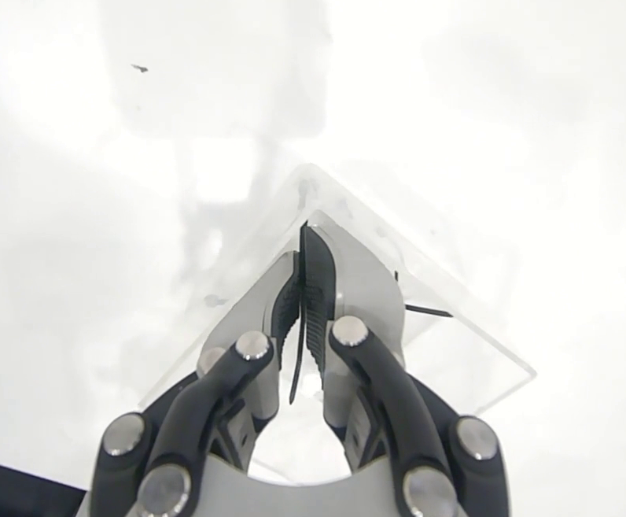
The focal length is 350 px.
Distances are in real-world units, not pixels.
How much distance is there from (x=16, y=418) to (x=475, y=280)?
0.235m

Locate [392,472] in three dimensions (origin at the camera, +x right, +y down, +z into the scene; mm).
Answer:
(14, 37, 63)

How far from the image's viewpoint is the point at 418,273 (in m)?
0.146

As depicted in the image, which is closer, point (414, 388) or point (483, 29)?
point (414, 388)

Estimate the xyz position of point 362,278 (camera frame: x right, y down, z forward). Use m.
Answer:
(0.014, 0.005, 0.102)

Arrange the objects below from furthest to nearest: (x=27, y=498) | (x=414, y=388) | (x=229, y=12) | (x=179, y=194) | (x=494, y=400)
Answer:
(x=27, y=498), (x=494, y=400), (x=179, y=194), (x=229, y=12), (x=414, y=388)

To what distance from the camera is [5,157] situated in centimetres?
11.9

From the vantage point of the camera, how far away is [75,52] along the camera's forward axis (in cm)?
10.4

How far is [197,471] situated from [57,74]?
122mm

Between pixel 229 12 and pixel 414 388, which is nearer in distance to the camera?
pixel 414 388

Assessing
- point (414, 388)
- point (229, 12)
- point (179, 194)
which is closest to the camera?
point (414, 388)

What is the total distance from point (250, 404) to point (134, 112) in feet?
0.325

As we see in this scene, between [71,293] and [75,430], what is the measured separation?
0.293 feet

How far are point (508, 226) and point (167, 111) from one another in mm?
131

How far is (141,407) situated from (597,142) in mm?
226

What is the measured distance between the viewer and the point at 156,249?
0.137 meters

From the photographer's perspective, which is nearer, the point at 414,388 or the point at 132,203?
the point at 414,388

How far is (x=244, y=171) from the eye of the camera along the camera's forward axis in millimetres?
123

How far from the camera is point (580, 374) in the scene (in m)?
0.175

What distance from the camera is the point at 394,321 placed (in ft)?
0.326

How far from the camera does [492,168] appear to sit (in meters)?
0.125

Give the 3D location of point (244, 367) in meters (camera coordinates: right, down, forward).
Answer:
(-0.016, 0.025, 0.083)

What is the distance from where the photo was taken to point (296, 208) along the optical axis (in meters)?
0.131
